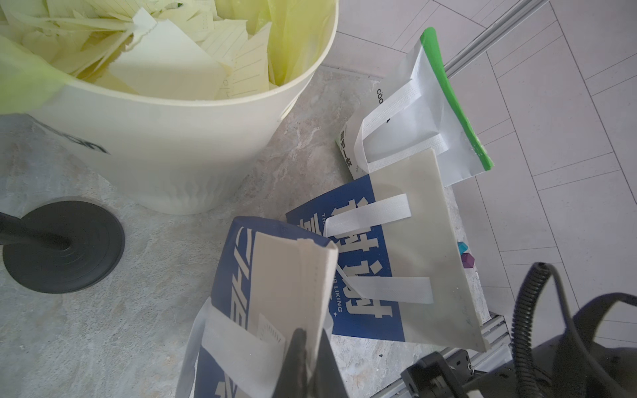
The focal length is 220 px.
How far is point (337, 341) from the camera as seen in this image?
42.6 centimetres

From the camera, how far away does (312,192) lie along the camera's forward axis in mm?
478

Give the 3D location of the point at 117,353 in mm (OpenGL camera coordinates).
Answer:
(-252, -177, -290)

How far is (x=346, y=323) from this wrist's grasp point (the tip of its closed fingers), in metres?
0.24

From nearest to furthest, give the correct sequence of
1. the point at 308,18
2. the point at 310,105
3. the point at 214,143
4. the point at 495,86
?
the point at 214,143 < the point at 308,18 < the point at 310,105 < the point at 495,86

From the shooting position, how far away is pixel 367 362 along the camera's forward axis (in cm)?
44.4

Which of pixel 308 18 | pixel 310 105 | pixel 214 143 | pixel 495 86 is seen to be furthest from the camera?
pixel 495 86

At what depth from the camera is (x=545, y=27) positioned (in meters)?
0.52

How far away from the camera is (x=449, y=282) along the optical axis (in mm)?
225

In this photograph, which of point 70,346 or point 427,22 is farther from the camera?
point 427,22

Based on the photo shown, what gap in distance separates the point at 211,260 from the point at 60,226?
186 millimetres

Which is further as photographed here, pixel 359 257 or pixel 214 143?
pixel 359 257

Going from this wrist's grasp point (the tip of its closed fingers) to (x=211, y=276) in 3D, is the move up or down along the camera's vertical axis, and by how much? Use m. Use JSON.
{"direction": "down", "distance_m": 0.052}

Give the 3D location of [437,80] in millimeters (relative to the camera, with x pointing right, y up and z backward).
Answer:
(171, 161, -297)

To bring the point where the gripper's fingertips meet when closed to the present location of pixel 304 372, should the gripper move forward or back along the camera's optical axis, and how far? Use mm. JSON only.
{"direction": "back", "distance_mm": 27}

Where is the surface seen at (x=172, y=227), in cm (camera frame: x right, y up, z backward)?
(-21.5, -2.8, -35.0)

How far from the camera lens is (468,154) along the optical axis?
12.00 inches

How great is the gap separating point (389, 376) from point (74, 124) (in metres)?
0.58

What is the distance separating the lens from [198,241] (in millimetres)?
362

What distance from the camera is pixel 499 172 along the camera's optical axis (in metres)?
0.63

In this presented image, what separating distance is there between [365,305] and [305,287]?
0.748ft

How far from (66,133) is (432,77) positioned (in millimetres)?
371

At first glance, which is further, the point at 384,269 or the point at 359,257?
the point at 359,257

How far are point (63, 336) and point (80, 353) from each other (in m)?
0.03

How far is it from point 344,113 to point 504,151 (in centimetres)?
45.8

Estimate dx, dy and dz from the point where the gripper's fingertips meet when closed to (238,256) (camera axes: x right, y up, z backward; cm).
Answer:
(-5.0, 1.9, -6.0)

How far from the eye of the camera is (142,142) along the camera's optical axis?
4.93 inches
